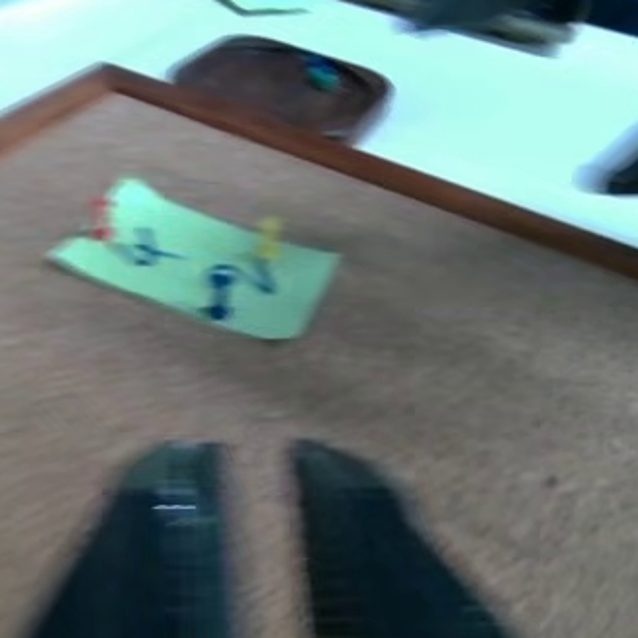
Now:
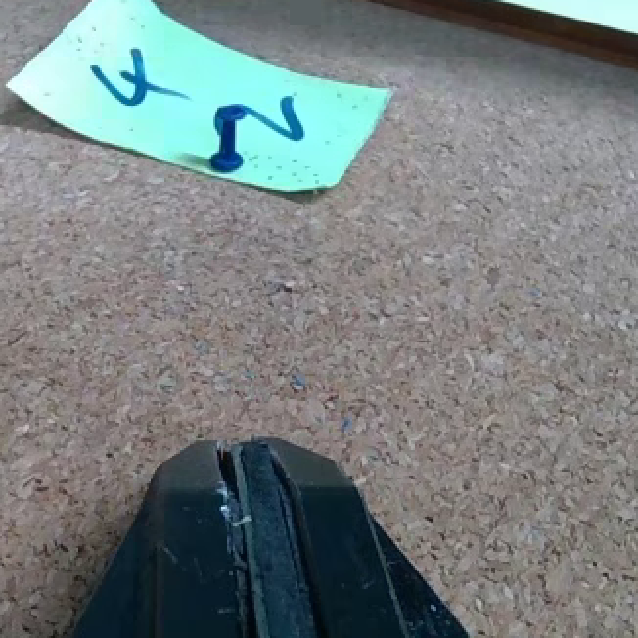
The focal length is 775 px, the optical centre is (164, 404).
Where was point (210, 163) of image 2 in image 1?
[206, 312]
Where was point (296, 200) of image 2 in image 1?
[271, 346]
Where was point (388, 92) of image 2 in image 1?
[337, 256]
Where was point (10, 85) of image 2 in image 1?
[54, 251]
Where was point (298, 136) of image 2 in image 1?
[271, 292]
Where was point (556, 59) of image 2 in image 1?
[459, 225]
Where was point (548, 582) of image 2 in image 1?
hidden
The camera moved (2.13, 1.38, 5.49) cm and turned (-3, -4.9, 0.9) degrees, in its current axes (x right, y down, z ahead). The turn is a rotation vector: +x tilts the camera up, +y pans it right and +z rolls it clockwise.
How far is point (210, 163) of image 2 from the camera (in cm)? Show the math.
In image 1: (206, 312)
Lens distortion: small
Corrected for the turn = (206, 312) rotated by (3, 4.9, -0.9) degrees = (272, 268)
Parallax in y = 268 − 163 = 105 px
Pixels from centre = 268 − 404 = -136 px
Depth = (focal length × move down − pixels from centre × move ahead) ÷ parallax = (775 × 1.38 − (-136) × 5.49) ÷ 105 = (1069.5 − (-746.64)) ÷ 105 = 1816.14 ÷ 105 = 17.3 cm
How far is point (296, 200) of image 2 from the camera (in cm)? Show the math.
In image 1: (271, 346)
Lens distortion: small
Corrected for the turn = (271, 346) rotated by (3, 4.9, -0.9) degrees = (339, 301)
Parallax in y = 301 − 200 = 101 px
Pixels from centre = 301 − 404 = -103 px
Depth = (focal length × move down − pixels from centre × move ahead) ÷ parallax = (775 × 1.38 − (-103) × 5.49) ÷ 101 = (1069.5 − (-565.47)) ÷ 101 = 1634.97 ÷ 101 = 16.2 cm
